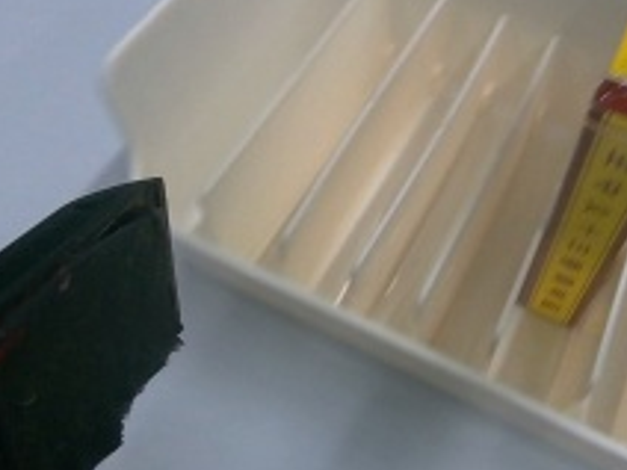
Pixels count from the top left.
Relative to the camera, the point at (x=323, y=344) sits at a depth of 25 centimeters.
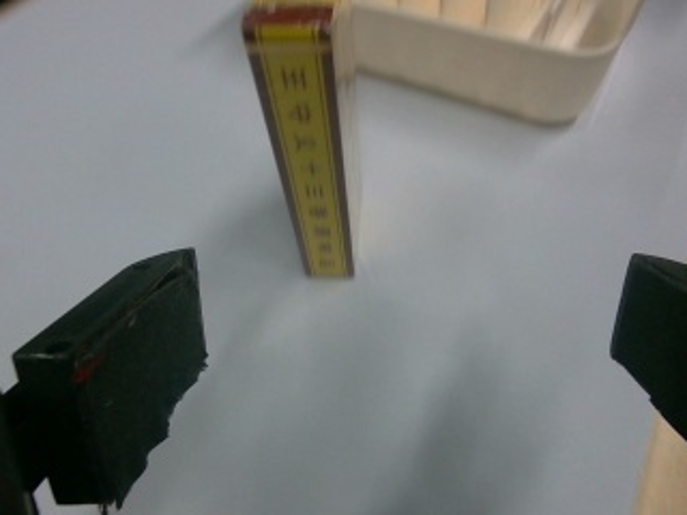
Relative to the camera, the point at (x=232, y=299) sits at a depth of 22 centimeters.
